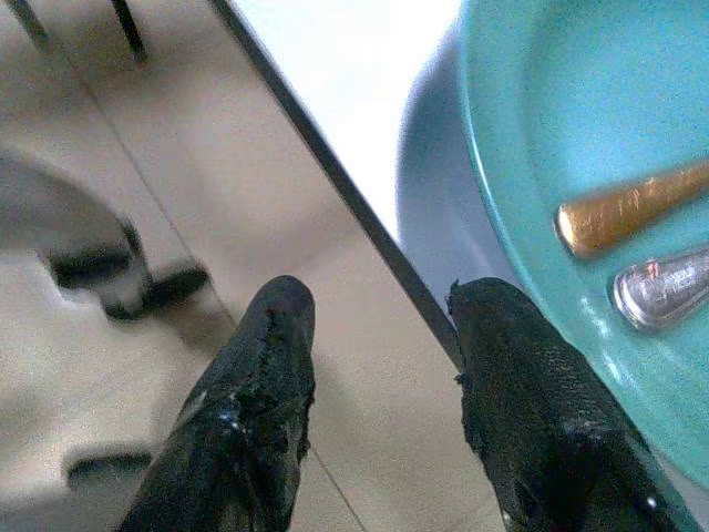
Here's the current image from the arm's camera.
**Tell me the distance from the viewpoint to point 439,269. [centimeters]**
Estimated at 12.3 cm.

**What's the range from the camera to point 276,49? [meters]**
That's 0.145 m.

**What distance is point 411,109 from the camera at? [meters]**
Close to 0.139 m.

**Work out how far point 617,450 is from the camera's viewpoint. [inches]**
Approximately 2.2 in.

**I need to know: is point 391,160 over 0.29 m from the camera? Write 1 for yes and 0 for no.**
0

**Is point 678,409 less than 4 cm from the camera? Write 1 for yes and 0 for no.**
0

